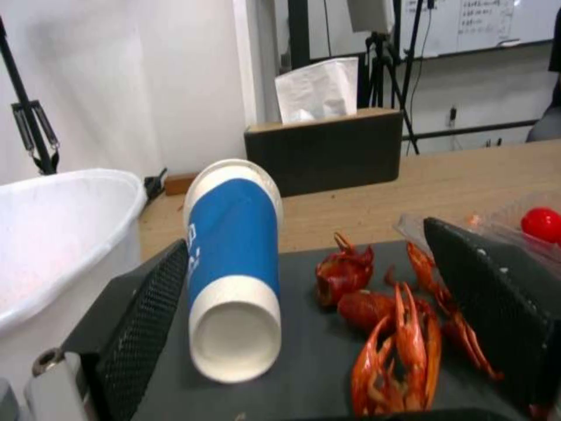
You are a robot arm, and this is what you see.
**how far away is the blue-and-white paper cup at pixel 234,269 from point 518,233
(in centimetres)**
22.5

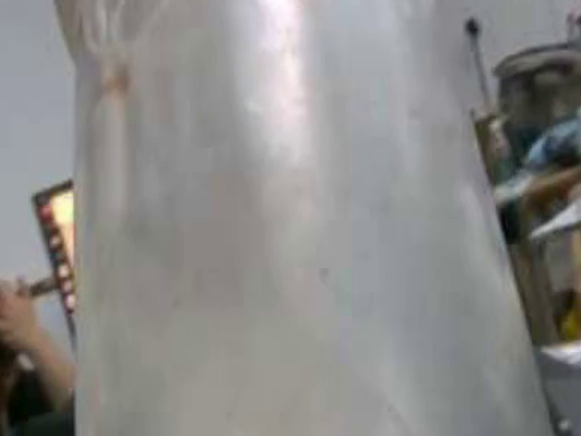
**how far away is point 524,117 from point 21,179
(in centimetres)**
214.0

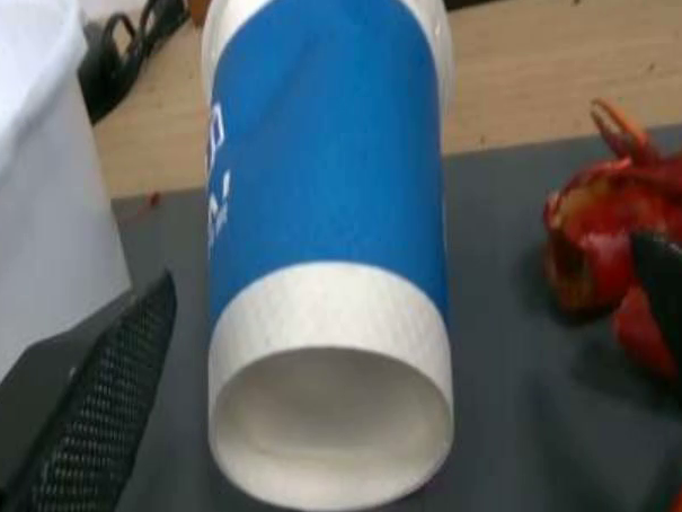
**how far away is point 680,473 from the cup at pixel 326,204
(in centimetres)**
10.3

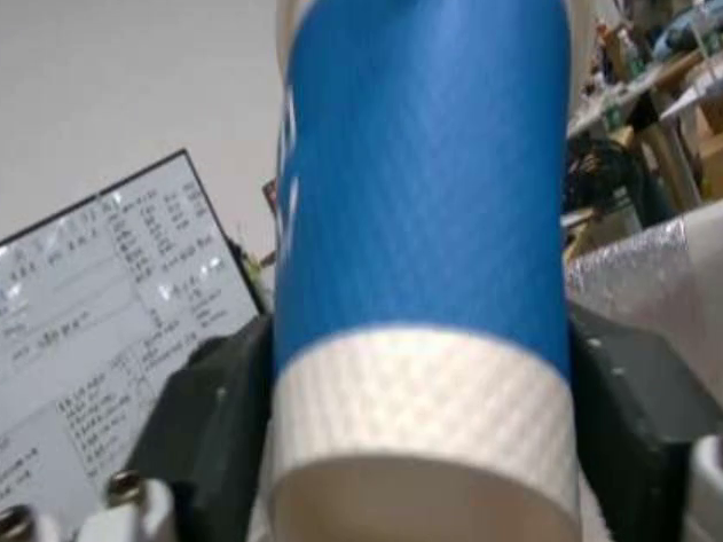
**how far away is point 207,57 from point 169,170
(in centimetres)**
75.5

